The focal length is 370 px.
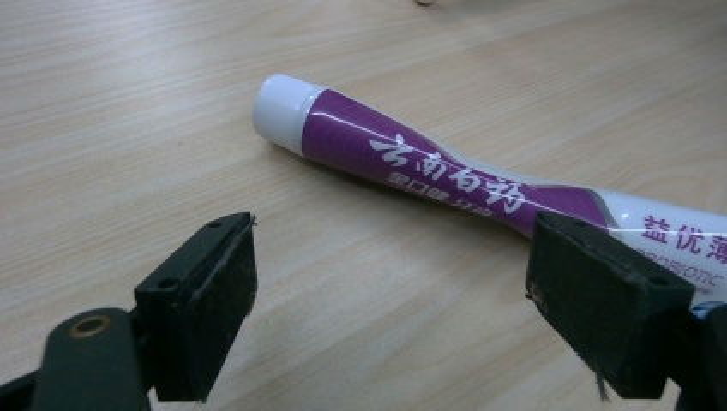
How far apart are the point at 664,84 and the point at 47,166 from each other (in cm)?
31.8

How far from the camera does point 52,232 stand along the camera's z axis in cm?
12.4

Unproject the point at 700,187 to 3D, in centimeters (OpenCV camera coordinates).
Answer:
(16.0, -0.8, 17.4)

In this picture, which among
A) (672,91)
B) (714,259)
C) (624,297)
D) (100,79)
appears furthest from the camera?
(672,91)

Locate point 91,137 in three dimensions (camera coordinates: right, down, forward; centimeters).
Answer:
(-10.9, -2.7, 14.8)

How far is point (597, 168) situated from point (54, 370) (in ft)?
0.651

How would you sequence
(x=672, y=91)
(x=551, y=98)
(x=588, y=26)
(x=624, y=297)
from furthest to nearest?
1. (x=588, y=26)
2. (x=672, y=91)
3. (x=551, y=98)
4. (x=624, y=297)

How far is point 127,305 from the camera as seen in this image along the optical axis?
11.3cm

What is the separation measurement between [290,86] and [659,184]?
17.2cm

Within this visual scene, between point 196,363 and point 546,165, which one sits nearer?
point 196,363

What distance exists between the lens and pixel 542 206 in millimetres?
121

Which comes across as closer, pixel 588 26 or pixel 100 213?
pixel 100 213

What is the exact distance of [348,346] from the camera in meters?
0.115

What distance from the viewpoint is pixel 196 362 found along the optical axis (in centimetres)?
6.4

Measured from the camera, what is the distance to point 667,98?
214 millimetres

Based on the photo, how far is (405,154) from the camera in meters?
0.128

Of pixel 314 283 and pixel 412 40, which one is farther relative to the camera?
pixel 412 40

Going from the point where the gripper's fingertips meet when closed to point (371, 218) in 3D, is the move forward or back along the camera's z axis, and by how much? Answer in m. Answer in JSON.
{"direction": "forward", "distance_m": 0.030}

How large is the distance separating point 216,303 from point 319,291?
5.4cm

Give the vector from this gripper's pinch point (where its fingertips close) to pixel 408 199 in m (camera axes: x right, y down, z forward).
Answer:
(0.008, -0.009, 0.037)

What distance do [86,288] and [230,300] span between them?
69 millimetres

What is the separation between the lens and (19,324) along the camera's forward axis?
107 millimetres

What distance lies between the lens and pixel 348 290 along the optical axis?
4.92 inches

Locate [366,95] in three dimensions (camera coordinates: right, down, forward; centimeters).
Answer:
(0.2, -5.4, 18.2)

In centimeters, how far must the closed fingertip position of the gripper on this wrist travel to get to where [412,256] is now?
2.7

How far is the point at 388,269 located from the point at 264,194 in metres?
0.055

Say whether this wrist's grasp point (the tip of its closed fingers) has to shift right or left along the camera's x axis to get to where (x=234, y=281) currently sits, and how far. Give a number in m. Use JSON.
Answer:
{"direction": "left", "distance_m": 0.038}
